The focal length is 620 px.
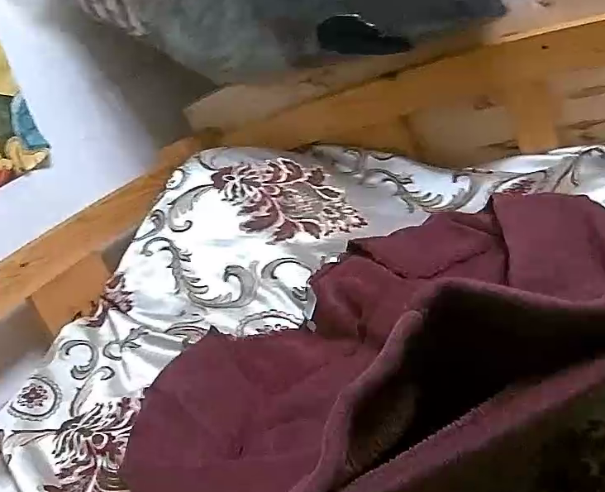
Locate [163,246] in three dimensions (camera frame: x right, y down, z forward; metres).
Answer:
(-0.170, -0.002, 0.751)

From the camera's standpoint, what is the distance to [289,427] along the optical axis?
46.8 cm

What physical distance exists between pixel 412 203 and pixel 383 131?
0.396ft

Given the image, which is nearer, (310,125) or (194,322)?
(194,322)

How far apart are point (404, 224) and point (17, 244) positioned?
50.8cm

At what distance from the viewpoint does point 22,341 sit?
2.353 ft

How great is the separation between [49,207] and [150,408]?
0.447m

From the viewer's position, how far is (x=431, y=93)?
744 mm

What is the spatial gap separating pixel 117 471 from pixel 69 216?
491mm

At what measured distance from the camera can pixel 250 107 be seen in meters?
0.930

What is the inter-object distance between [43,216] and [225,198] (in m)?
0.275

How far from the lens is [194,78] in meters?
1.048

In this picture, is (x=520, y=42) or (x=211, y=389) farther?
(x=520, y=42)

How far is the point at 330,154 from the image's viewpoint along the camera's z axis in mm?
840

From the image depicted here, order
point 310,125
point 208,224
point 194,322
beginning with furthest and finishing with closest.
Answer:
point 310,125
point 208,224
point 194,322

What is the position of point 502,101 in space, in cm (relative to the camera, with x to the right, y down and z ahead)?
(23.6, -18.1, 70.2)

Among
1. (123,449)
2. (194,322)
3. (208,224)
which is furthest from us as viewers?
(208,224)

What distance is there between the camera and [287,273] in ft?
2.163

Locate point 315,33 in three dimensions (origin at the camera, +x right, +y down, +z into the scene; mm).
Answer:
(17, -256, 711)

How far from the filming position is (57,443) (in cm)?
53.2

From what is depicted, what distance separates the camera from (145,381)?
1.902 feet

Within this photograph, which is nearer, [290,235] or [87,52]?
[290,235]

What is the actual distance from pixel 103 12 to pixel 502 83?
57.1 cm
